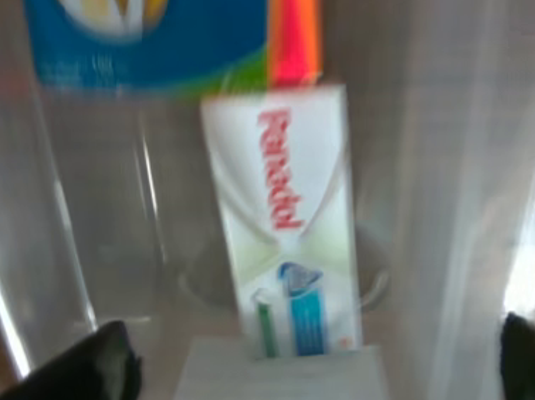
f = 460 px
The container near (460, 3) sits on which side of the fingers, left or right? Right.
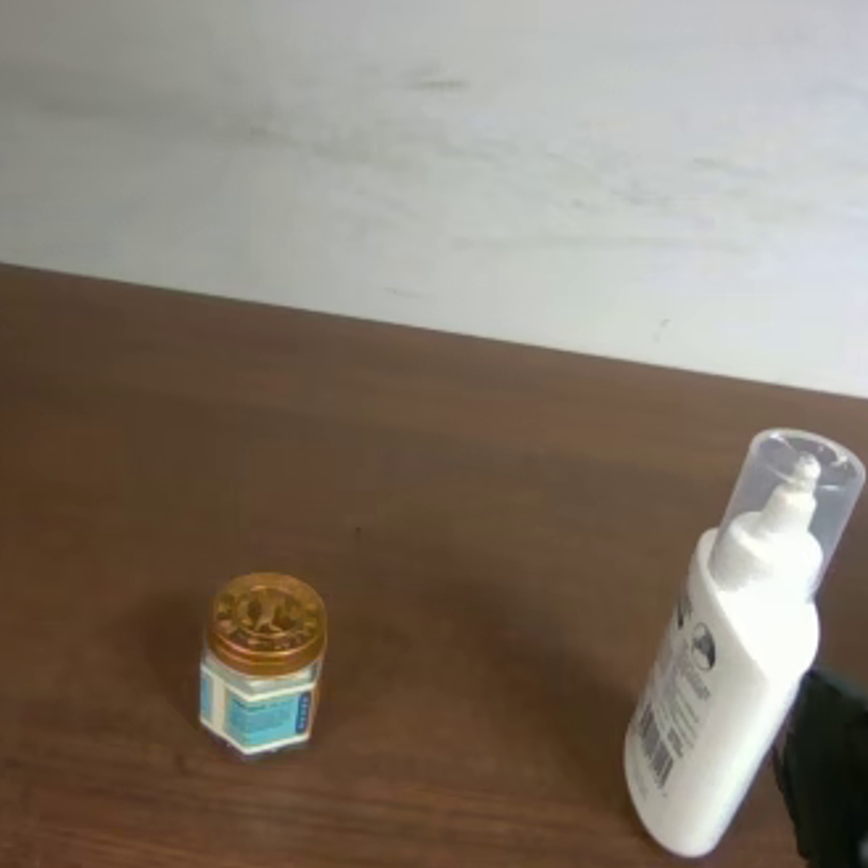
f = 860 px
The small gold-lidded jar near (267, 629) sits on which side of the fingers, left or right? Left.
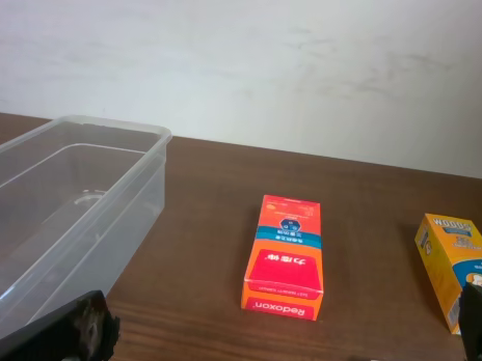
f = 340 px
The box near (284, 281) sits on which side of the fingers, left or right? Right.
